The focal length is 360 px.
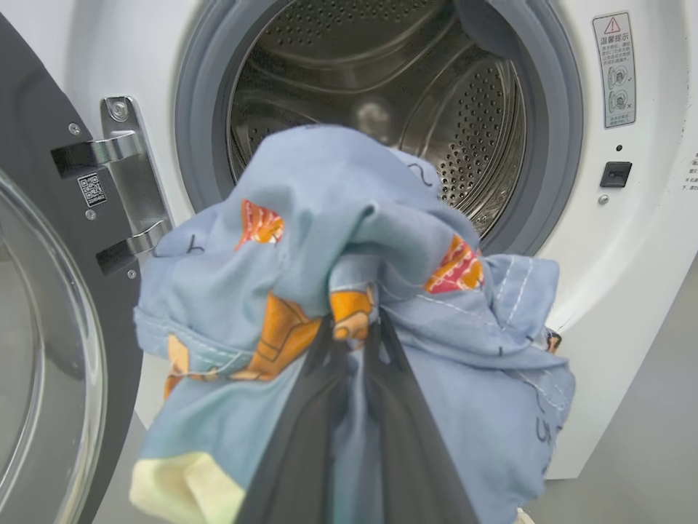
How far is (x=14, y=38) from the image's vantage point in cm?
18.7

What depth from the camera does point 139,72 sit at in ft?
0.848

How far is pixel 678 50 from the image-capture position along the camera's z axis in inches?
9.00

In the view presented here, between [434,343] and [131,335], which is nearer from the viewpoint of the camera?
[434,343]

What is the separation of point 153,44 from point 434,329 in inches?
11.09

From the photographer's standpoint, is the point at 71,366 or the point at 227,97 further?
the point at 227,97

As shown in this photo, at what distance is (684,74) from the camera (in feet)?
0.768

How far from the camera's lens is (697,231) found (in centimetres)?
29.4

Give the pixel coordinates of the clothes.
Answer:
(337,241)

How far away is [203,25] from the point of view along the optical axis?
241 mm

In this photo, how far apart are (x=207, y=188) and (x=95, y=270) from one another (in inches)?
4.04

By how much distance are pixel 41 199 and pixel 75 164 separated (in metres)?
0.035

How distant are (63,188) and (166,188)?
3.31 inches

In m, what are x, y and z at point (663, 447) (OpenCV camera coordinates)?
(0.501, 0.298, 0.534)

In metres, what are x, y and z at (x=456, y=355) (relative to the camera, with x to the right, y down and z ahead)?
(0.029, 0.025, 0.094)

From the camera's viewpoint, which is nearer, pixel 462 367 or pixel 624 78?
pixel 462 367

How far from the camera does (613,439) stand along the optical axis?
556 mm

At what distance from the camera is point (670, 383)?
64.0cm
